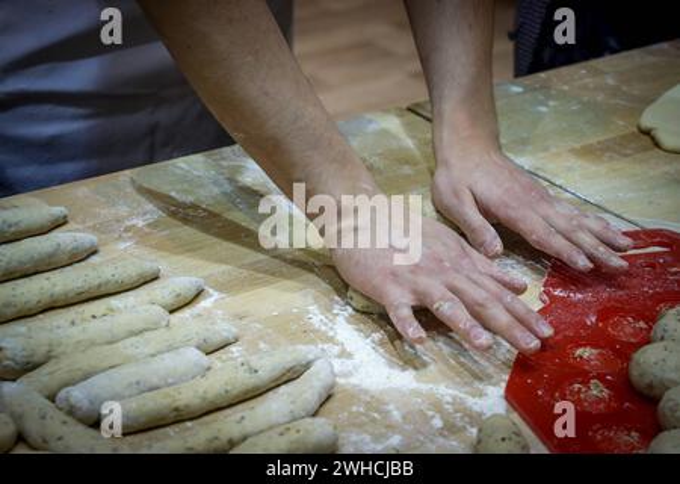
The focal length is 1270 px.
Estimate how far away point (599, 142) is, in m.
1.354
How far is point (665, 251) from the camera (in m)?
1.157
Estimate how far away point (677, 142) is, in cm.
132.5
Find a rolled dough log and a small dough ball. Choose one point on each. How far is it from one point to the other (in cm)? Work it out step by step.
Rolled dough log: at (127, 354), depth ≈ 100.2 cm
Small dough ball: at (500, 437), depth ≈ 91.7 cm
Difference in the image plane ≈ 28.9 cm
Depth difference = 100.2 − 91.7 = 8.5 cm
Distance = √(difference in the image plane² + depth difference²) = √(28.9² + 8.5²) = 30.1 cm
